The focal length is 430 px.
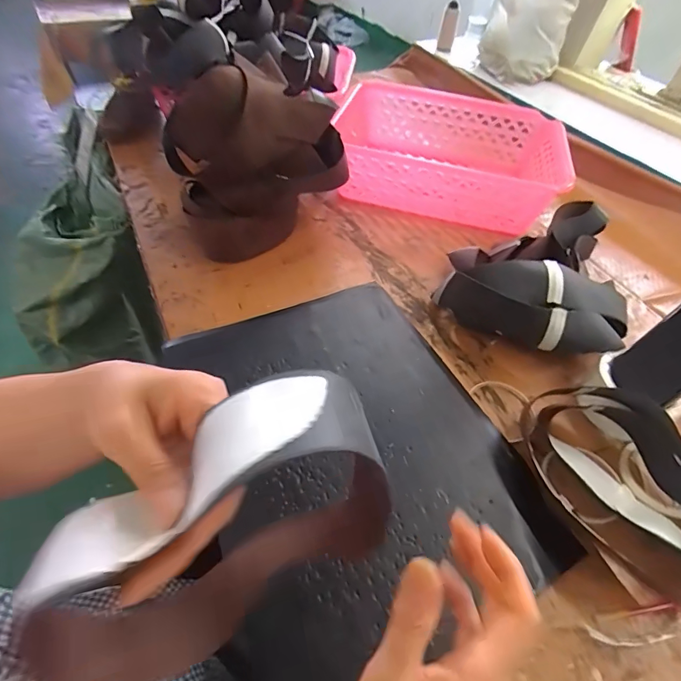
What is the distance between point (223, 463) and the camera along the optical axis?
0.544 feet

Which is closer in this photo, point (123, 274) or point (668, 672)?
point (668, 672)

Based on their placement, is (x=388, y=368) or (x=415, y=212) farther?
(x=415, y=212)

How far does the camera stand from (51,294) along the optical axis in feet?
2.896

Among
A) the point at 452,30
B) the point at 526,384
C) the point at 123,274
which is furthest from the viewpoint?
the point at 452,30

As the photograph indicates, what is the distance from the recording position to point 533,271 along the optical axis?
20.86 inches

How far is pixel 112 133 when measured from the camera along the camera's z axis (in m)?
0.862

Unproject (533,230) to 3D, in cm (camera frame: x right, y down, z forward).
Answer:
(35.7, -20.3, 78.8)

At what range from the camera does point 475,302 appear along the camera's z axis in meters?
0.564

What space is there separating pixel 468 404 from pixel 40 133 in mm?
2591

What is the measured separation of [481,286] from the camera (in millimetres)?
543

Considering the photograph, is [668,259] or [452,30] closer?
[668,259]

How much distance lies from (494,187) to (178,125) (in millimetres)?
501

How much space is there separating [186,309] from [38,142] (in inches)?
89.30

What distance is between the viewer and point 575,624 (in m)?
0.382

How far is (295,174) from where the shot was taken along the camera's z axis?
616 mm

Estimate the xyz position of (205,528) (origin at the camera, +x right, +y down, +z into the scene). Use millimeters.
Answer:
(-59, 83, 188)

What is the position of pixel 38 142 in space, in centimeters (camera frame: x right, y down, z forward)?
(-154.1, -101.1, 217.8)

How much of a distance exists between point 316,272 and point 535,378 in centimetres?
35.5

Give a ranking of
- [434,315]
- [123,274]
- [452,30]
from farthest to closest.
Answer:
[452,30]
[123,274]
[434,315]

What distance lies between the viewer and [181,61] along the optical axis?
81.8 cm

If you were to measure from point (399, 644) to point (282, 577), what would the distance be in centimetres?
19.1

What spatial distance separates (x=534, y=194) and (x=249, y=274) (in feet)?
1.554
